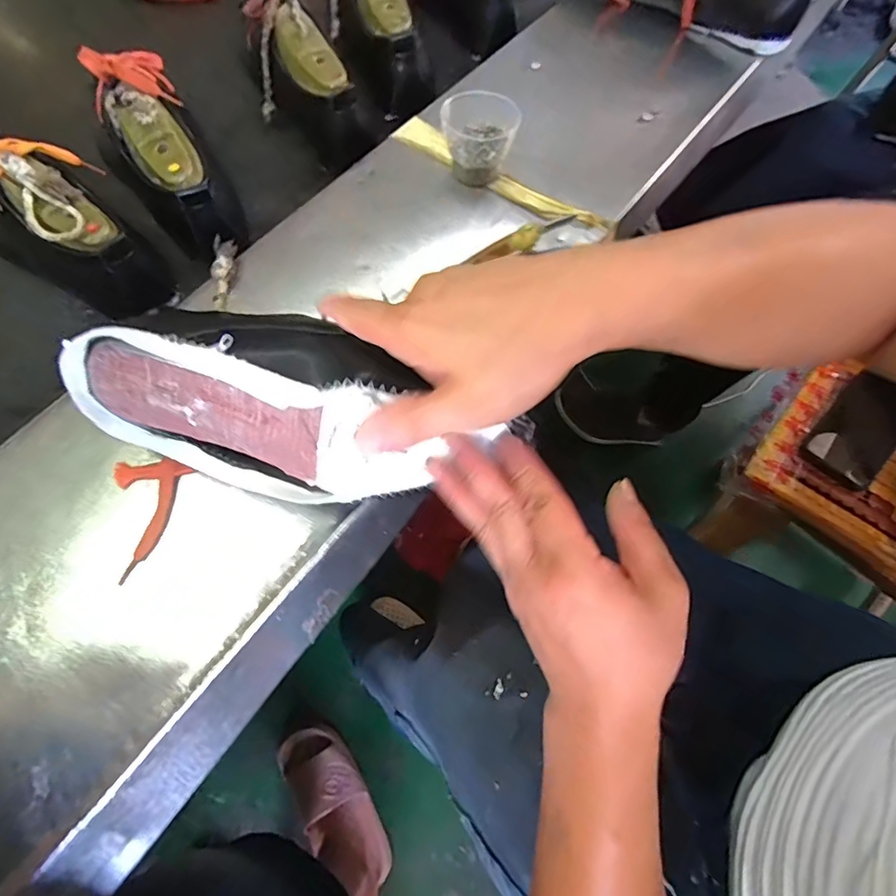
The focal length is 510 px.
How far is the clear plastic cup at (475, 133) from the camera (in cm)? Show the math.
Opposite edges: (480, 89), (480, 187)
Physical span ~ 8.4 cm
Span in the image = 187 - 89 = 98 px
Distance from the camera = focal length * physical span / span in the image = 510 * 8.4 / 98 = 43.7 cm
